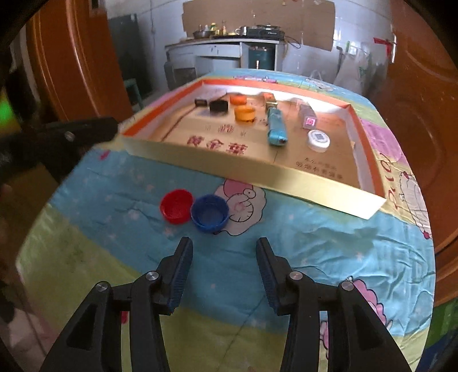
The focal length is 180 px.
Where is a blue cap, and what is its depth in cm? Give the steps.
Position in the image: (209, 212)
Opposite edges: (209, 194), (209, 233)
Apparent size = 233 - 194 = 39 px
Physical size ≈ 3.2 cm
Depth = focal length × physical size / apparent size = 180 × 3.2 / 39 = 14.8 cm
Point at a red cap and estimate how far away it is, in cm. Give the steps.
Position in the image: (176, 205)
Opposite edges: (172, 224), (179, 188)
Apparent size = √((179 - 172)² + (224 - 188)²) = 37 px
Physical size ≈ 3.2 cm
Depth = focal length × physical size / apparent size = 180 × 3.2 / 37 = 15.6 cm
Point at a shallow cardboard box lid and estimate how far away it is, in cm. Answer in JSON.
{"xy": [200, 159], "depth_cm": 16.6}
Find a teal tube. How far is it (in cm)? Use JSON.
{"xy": [276, 128], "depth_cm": 19.2}
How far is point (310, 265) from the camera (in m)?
0.11
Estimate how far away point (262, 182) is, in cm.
15.7
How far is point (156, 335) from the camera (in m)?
0.04
